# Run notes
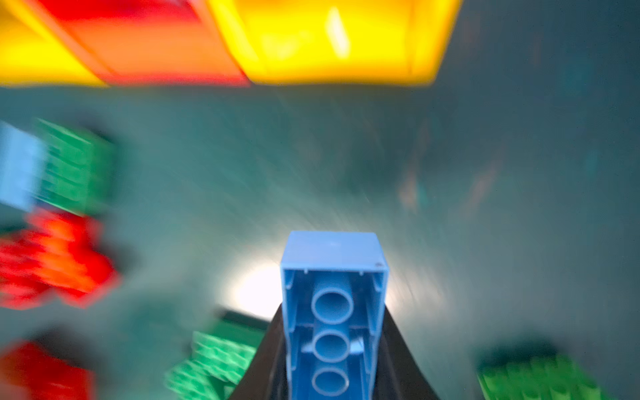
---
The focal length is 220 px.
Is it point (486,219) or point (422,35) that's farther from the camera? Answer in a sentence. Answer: Point (486,219) lies farther out.
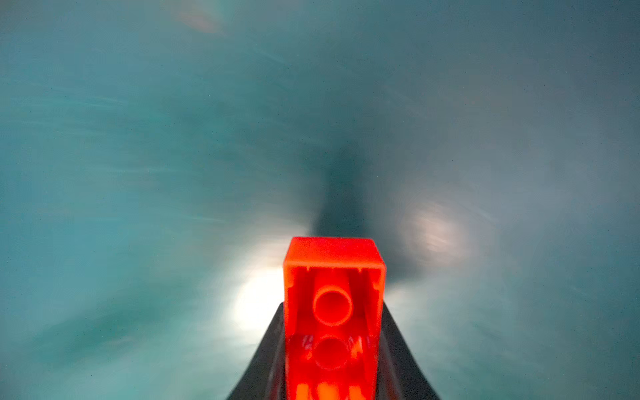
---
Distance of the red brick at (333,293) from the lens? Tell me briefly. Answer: Roughly 3 inches.
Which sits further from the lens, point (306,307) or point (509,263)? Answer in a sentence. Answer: Point (509,263) lies farther out.
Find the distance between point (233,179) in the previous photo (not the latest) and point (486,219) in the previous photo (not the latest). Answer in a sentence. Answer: I get 8 inches.
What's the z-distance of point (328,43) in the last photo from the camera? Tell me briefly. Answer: Roughly 4 inches from the viewpoint.
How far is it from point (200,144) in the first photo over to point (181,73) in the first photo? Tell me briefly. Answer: About 2 inches, straight-line.
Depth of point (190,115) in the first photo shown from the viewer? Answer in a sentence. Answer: Its depth is about 7 inches.
